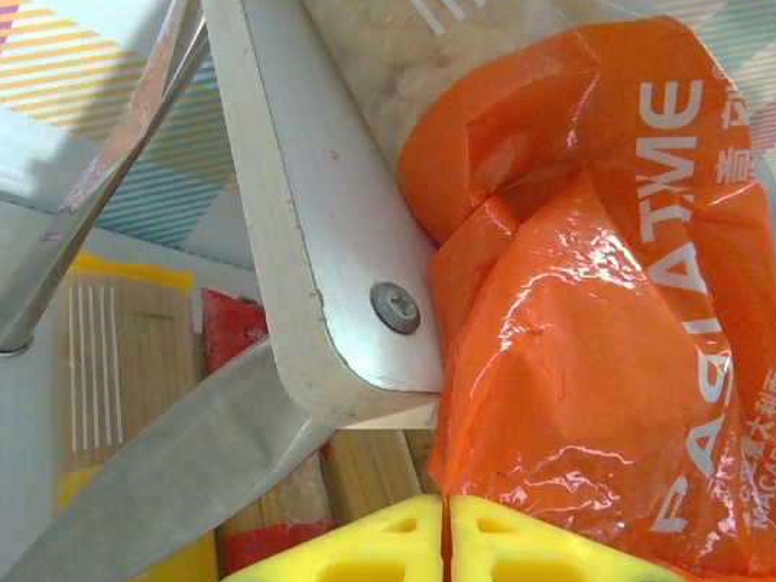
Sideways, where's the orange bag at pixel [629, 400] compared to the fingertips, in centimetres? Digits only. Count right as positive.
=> +3.8
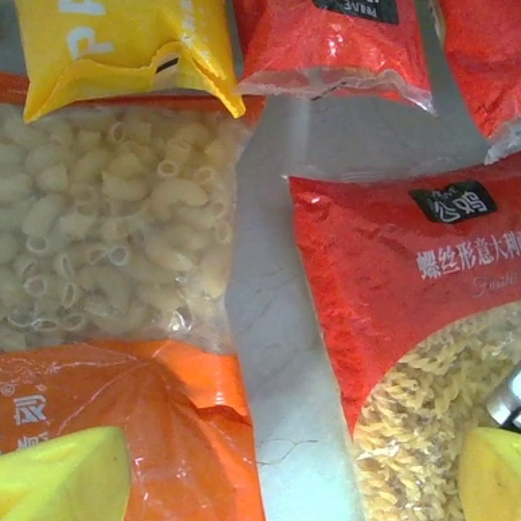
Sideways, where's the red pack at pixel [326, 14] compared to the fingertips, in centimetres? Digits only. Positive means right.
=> +1.3
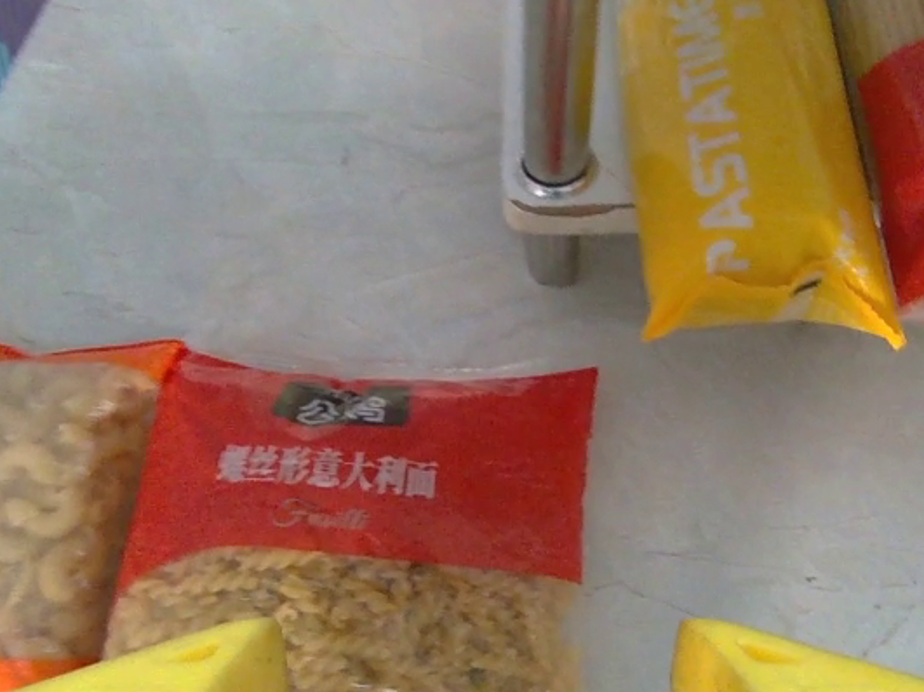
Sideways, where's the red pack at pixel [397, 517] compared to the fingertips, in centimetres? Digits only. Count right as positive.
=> -2.6
